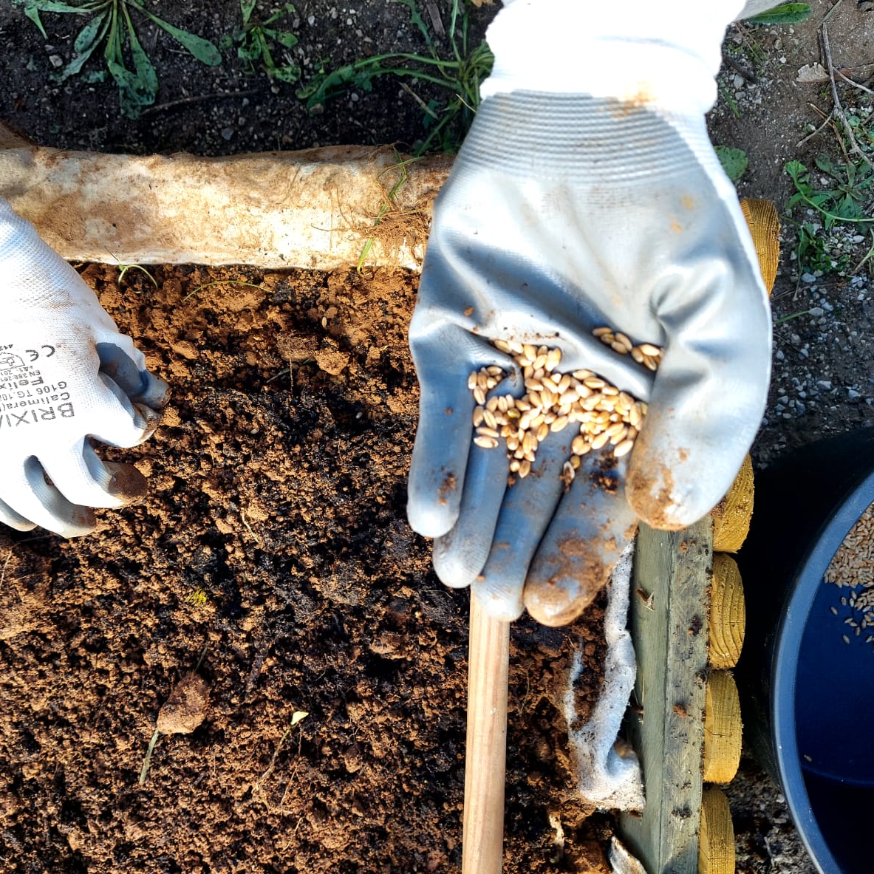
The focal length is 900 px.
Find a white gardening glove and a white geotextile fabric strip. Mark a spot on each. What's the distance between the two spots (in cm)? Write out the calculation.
White gardening glove: at (19, 363), depth ≈ 43.0 cm
White geotextile fabric strip: at (610, 708), depth ≈ 46.8 cm
Gap across the image ≈ 34.1 cm
Depth gap = 46.8 - 43.0 = 3.8 cm
Distance = √(gap across the image² + depth gap²) = √(34.1² + 3.8²) = 34.3 cm
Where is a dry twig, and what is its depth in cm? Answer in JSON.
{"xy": [837, 97], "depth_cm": 57.2}
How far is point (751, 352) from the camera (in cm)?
36.4
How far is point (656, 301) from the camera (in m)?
0.388
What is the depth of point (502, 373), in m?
0.426
